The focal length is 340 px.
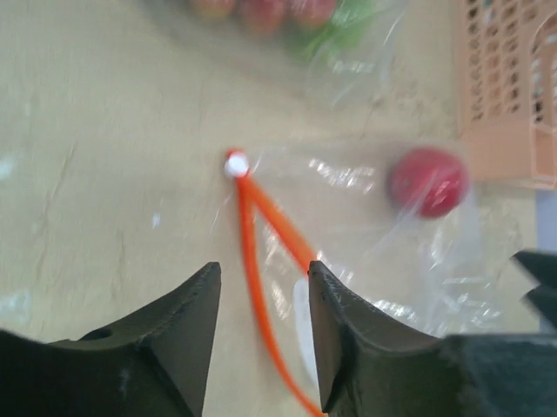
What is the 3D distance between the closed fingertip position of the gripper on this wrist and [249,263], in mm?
113

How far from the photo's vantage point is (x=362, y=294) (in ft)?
1.10

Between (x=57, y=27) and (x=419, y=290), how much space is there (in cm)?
40.6

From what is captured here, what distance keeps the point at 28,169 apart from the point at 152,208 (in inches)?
2.70

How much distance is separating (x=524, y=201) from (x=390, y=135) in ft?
1.29

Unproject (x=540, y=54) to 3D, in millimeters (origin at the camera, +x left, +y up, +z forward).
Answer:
(-346, 212, 451)

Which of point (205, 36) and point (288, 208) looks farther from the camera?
point (288, 208)

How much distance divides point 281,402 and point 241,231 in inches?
5.72

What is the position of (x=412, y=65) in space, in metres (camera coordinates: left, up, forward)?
(-0.156, 0.176, 0.403)

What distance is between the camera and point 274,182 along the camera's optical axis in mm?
277

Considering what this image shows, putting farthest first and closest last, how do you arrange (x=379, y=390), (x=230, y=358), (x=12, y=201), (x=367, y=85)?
(x=367, y=85) > (x=230, y=358) > (x=12, y=201) > (x=379, y=390)

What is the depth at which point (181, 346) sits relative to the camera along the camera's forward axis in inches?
3.23

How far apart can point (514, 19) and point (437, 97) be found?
0.12 meters

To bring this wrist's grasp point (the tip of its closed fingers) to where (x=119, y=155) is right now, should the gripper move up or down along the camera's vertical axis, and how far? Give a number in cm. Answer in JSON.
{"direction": "up", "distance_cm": 6.0}

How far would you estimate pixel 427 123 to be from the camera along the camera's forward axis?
418 mm

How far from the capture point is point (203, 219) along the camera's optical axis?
0.24 meters

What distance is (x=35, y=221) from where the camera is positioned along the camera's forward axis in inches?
7.15

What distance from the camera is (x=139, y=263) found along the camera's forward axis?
21.3cm

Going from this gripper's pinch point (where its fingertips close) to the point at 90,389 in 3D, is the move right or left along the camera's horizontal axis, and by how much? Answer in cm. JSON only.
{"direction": "left", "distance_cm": 2.0}

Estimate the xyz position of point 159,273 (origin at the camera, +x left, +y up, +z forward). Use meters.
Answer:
(0.080, -0.040, 0.220)

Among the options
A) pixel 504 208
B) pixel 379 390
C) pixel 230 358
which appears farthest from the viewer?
pixel 504 208

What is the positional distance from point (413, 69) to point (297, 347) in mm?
343

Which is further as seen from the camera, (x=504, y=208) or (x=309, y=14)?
(x=504, y=208)

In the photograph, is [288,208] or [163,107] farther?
[288,208]

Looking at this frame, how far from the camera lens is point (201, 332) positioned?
0.10m

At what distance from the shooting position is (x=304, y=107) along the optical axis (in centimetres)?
29.8

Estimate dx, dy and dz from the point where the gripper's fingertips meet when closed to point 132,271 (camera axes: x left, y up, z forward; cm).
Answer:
(8.6, -1.3, 6.2)
